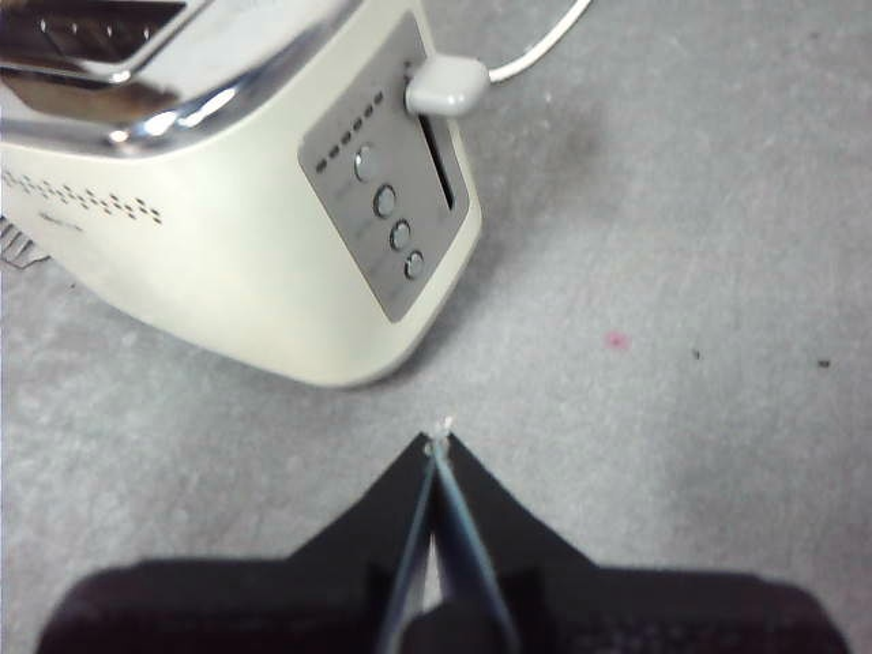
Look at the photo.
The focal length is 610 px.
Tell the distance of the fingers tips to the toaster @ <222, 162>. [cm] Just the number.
12.3
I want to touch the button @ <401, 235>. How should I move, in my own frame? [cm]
2.0 left, 1.2 up and 15.1 forward
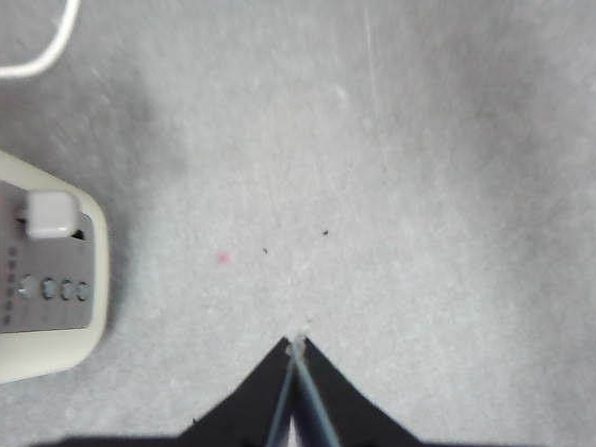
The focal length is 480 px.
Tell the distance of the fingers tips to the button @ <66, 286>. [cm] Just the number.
24.4
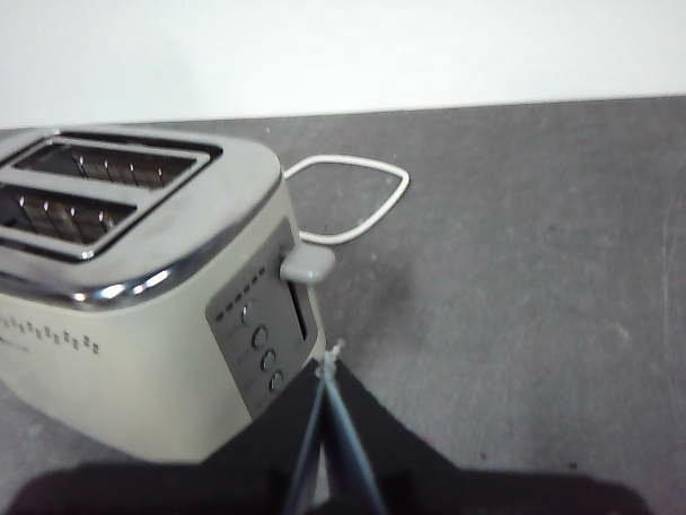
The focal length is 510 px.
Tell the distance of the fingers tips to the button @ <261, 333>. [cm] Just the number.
16.6
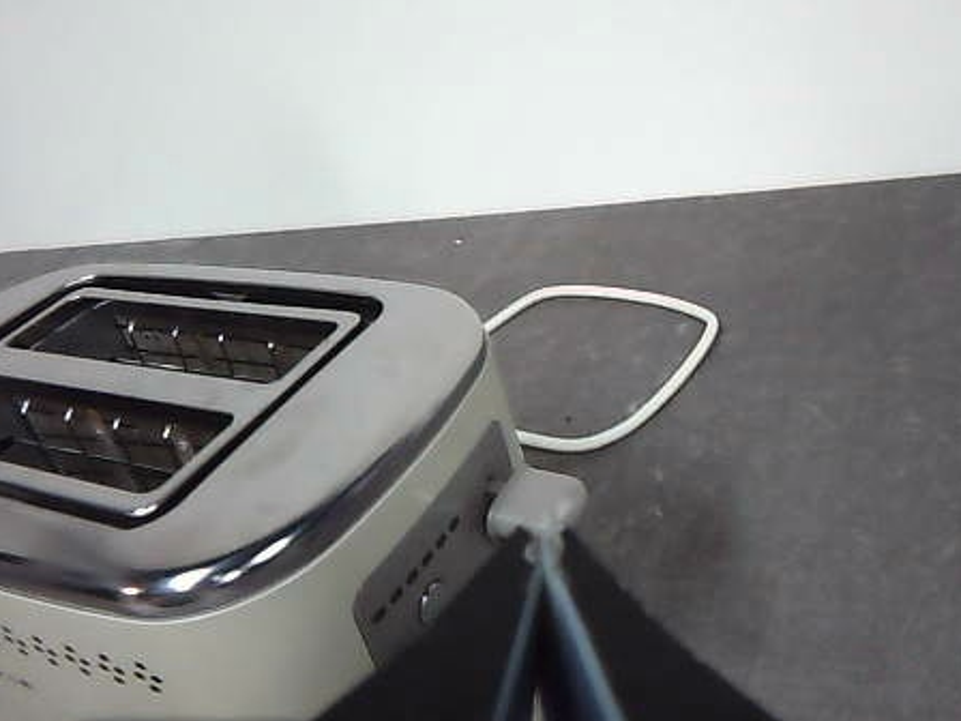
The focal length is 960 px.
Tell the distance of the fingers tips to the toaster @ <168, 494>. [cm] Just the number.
17.2
